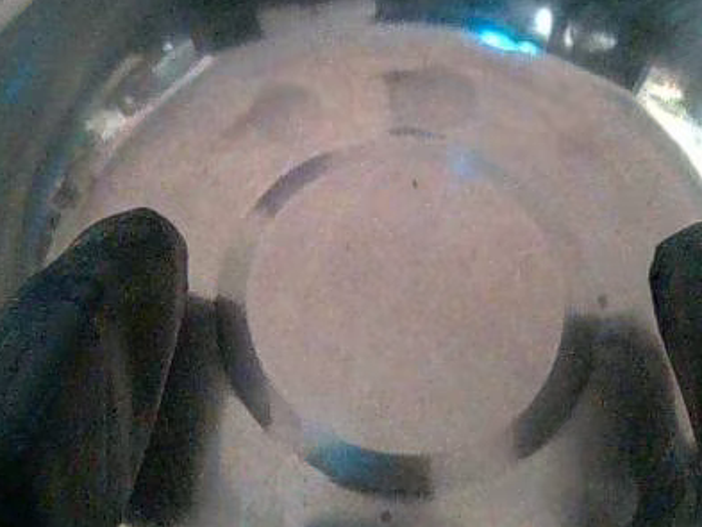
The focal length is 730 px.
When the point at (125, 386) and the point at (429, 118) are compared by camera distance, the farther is the point at (429, 118).
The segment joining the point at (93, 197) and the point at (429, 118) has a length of 2.4 inches.
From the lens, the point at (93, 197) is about 4.7 inches away.
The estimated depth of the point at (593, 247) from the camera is 4.8 inches.
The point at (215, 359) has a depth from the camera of 4.3 inches.
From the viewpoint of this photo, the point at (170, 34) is 5.2 inches away.
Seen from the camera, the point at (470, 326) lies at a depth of 4.4 inches.
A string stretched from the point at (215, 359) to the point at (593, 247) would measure 2.5 inches.
